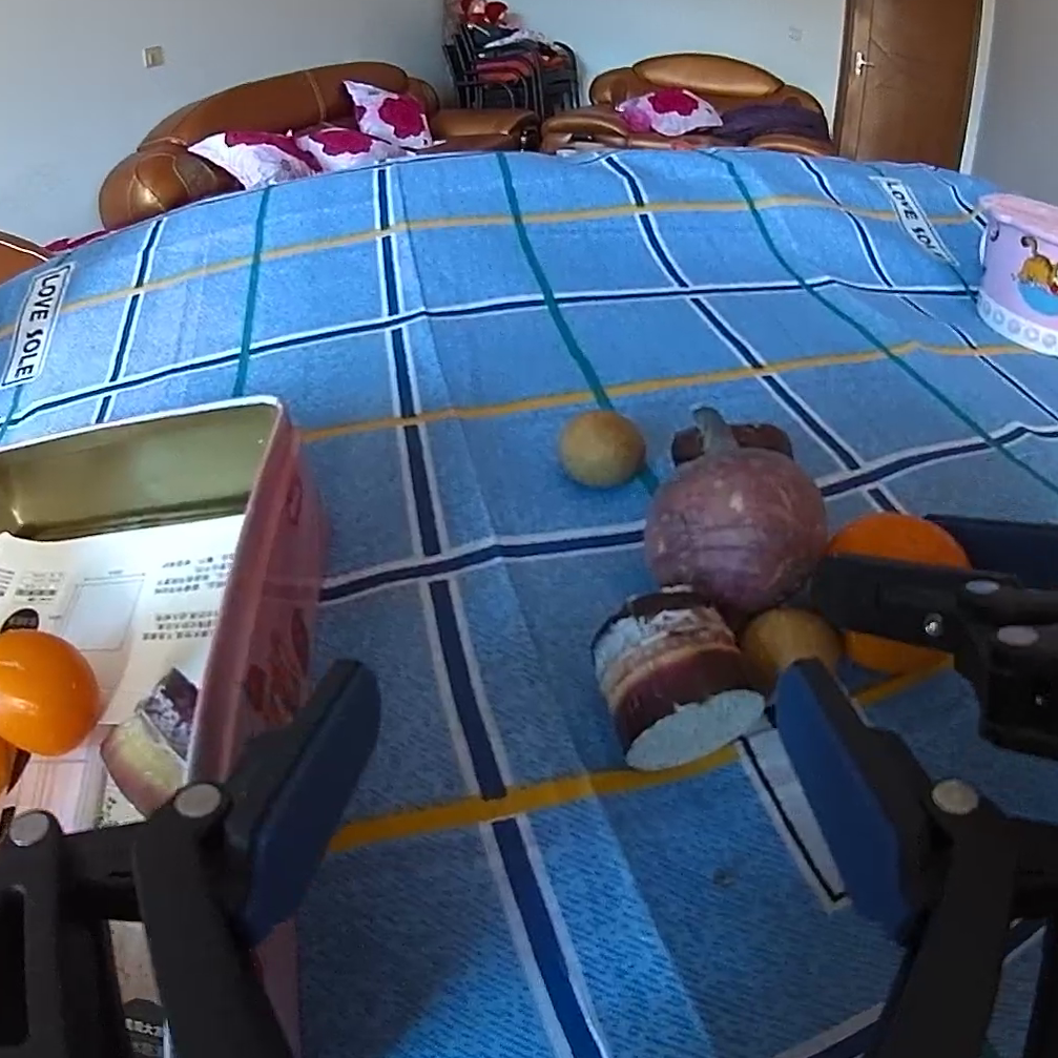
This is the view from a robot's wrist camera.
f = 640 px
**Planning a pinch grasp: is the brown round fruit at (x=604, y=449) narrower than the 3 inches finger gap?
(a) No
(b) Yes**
b

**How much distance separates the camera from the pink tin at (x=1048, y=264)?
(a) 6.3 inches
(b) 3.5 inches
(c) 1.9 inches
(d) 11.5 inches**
d

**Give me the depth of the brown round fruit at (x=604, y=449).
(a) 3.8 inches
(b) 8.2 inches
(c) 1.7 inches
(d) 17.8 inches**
b

